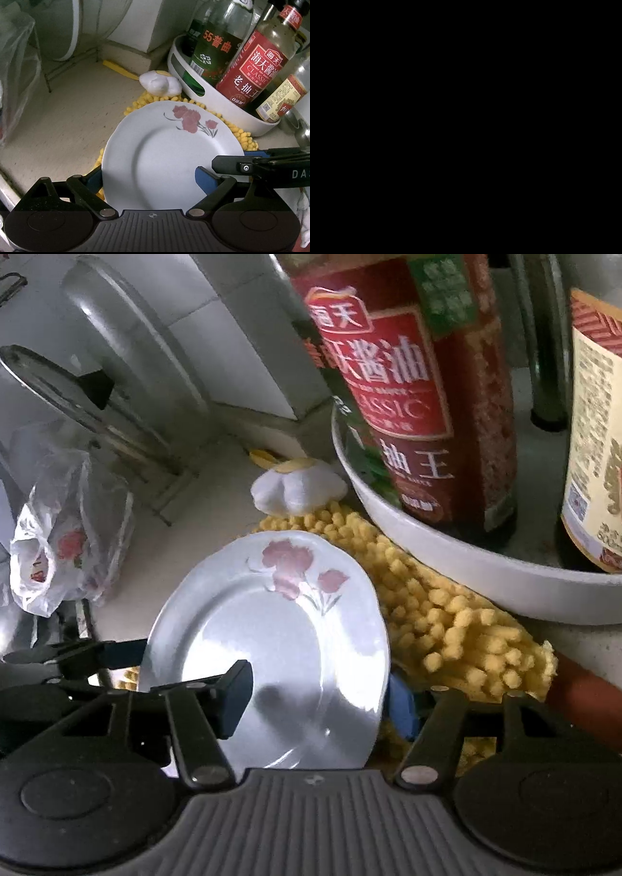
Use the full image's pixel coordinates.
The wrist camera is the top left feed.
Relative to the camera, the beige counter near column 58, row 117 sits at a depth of 176 mm.
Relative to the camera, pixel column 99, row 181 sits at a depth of 114 mm.
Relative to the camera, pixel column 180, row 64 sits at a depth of 239 mm.
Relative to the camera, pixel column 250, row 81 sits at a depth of 165 mm.
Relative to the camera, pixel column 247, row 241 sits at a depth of 35 mm.
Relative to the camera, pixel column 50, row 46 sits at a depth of 170 mm.
